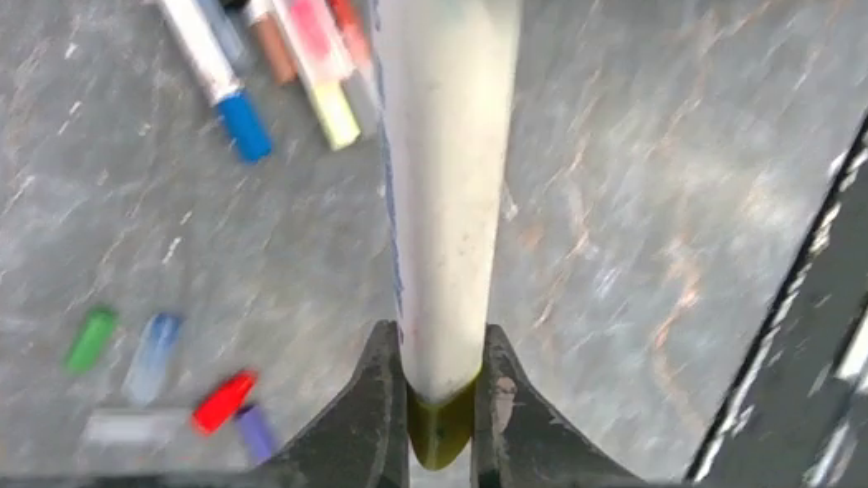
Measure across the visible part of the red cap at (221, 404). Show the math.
Physical span ≈ 3.8 cm
Edges: (198, 430), (253, 370)
Apparent span = √((253 - 198)² + (430 - 370)²) = 81 px
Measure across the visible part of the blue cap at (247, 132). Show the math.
Physical span ≈ 3.1 cm
Edges: (228, 96), (260, 157)
Apparent span = √((260 - 228)² + (157 - 96)²) = 69 px
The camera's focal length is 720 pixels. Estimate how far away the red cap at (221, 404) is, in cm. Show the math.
Depth = focal length · physical span / apparent span = 720 · 3.8 / 81 = 33.8 cm
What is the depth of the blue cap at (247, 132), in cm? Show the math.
Depth = focal length · physical span / apparent span = 720 · 3.1 / 69 = 32.3 cm
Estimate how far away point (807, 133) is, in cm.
37.6
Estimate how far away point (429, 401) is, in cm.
10.5
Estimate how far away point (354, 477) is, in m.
0.074
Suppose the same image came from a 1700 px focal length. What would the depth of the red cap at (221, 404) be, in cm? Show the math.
Depth = focal length · physical span / apparent span = 1700 · 3.8 / 81 = 79.8 cm
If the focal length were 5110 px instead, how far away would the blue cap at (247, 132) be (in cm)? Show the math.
Depth = focal length · physical span / apparent span = 5110 · 3.1 / 69 = 229.6 cm
